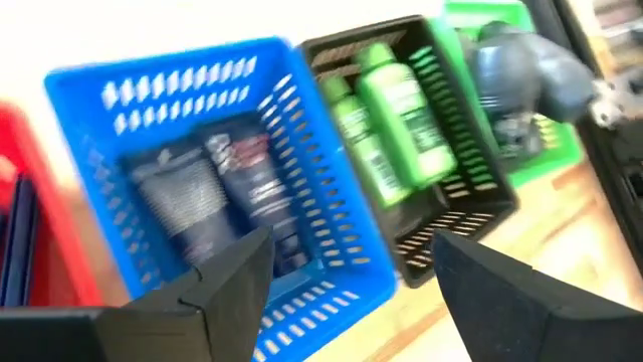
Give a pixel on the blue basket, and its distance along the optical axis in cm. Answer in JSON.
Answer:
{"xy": [151, 86], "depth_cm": 15.1}

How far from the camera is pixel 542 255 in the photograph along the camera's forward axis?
1.062ft

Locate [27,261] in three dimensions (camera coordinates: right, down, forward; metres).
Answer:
(-0.137, 0.036, 0.149)

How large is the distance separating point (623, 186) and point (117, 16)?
530 millimetres

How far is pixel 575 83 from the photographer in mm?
245

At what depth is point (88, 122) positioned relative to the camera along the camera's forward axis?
0.146 metres

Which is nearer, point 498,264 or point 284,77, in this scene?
point 498,264

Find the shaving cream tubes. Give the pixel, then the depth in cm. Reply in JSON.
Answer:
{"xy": [216, 202], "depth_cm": 18.4}

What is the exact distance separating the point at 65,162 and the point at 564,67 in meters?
0.338

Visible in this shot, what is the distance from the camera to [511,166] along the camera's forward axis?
0.262 m

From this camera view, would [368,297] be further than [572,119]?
No

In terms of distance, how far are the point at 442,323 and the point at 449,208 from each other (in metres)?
0.090

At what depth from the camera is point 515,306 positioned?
67 mm

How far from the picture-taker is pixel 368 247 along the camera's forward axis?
17.7cm

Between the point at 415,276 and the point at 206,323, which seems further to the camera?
the point at 415,276

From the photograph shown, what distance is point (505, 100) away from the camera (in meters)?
0.233

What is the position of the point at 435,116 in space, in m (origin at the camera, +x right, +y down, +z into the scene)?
(0.085, -0.052, 0.248)

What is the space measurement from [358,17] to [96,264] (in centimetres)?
25.9

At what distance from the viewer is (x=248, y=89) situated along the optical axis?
191mm
